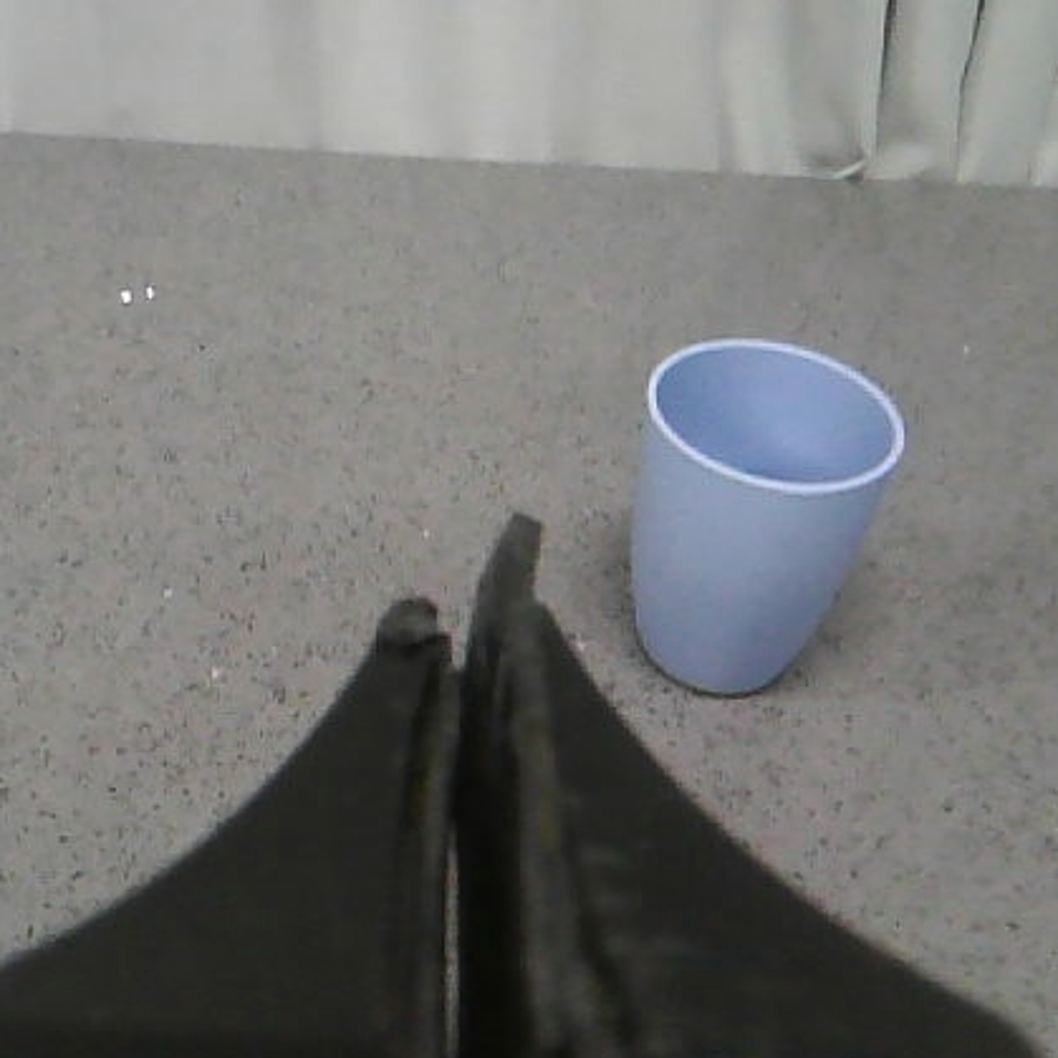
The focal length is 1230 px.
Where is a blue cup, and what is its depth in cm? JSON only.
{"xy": [773, 445], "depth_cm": 42.9}
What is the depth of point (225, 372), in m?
0.562
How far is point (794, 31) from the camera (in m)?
0.728
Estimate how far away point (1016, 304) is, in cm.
66.6
